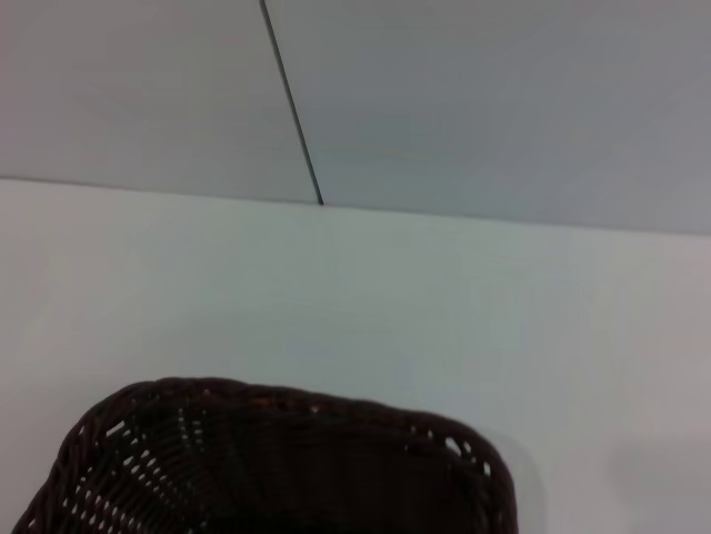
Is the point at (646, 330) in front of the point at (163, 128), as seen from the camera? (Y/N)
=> Y
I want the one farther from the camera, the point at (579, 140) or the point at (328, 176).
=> the point at (328, 176)
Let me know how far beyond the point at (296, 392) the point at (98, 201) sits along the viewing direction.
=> 10 in
